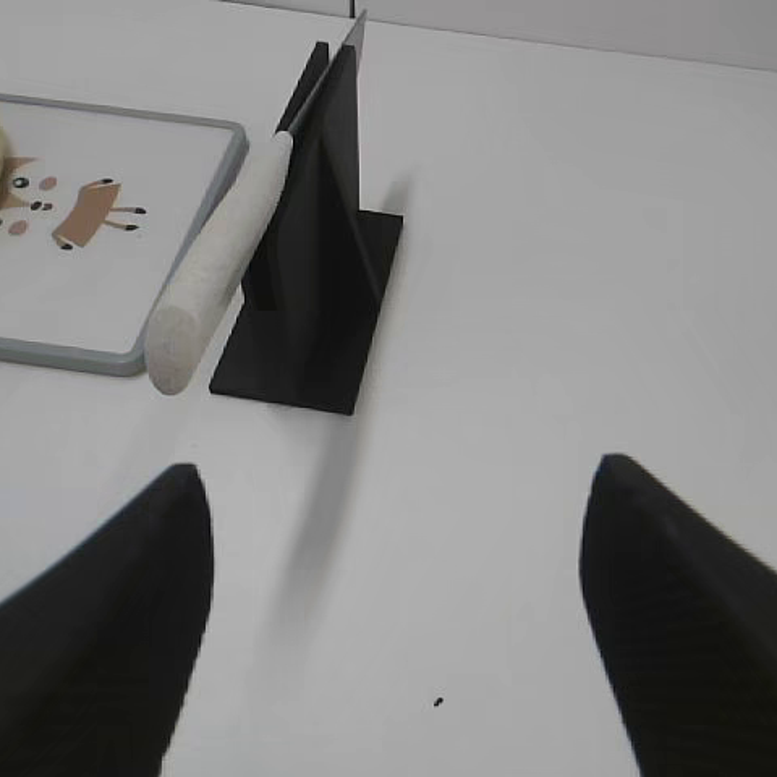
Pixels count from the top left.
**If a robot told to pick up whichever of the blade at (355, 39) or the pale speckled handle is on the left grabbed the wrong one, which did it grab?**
the blade

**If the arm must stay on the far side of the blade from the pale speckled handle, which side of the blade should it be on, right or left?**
right

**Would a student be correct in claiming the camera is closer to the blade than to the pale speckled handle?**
no

